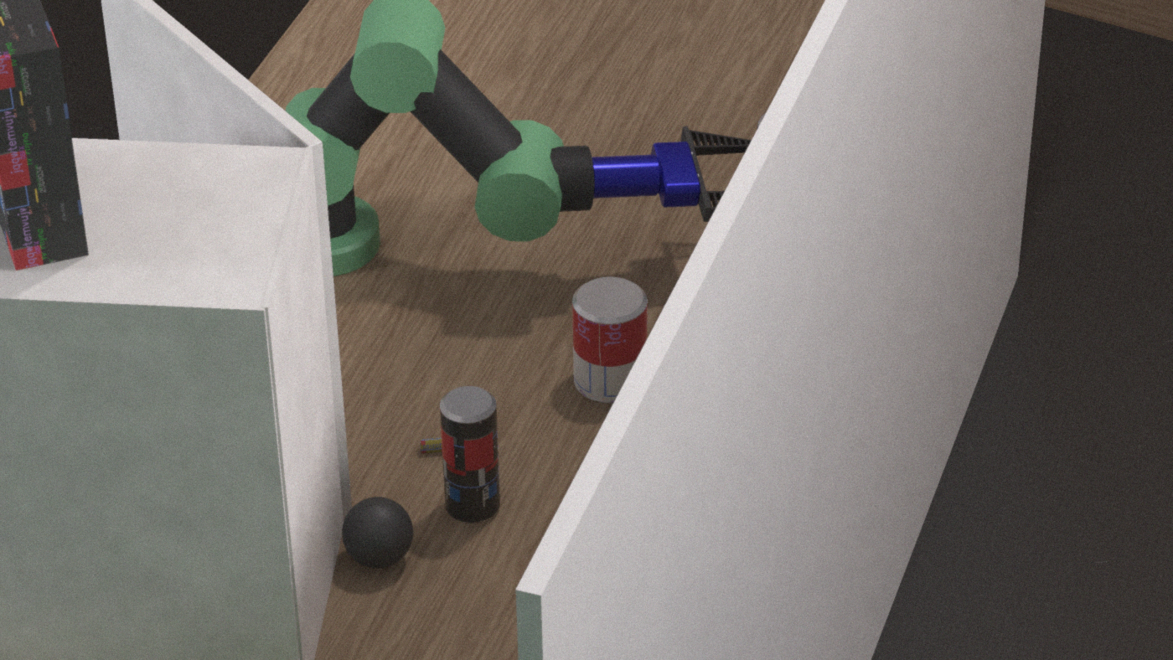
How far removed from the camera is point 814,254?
9.637ft

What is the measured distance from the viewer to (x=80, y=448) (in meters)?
2.526

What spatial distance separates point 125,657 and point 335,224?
646 mm

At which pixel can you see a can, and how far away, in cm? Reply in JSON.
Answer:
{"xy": [607, 335], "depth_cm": 294.7}

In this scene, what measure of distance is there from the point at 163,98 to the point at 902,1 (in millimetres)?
796

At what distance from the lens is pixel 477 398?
110.53 inches

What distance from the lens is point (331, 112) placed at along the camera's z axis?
10.090 feet

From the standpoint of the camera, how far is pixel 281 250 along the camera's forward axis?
2.477 m

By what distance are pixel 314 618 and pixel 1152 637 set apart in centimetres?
147.4

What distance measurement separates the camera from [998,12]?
3743 millimetres

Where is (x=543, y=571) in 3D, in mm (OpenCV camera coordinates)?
(-32, 180, 2233)

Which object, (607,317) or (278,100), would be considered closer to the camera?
(607,317)

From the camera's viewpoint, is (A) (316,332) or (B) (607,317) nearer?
(A) (316,332)

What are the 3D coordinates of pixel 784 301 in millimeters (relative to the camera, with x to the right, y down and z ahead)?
(188, -27, 2844)

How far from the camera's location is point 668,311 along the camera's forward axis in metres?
2.476

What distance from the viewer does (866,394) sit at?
3.380 meters

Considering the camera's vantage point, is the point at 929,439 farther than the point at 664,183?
Yes

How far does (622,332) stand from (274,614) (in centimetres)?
50.8
